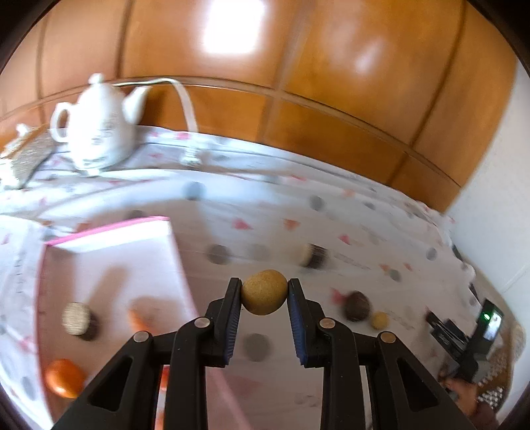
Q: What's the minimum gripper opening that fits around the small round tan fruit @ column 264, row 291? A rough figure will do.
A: roughly 3cm
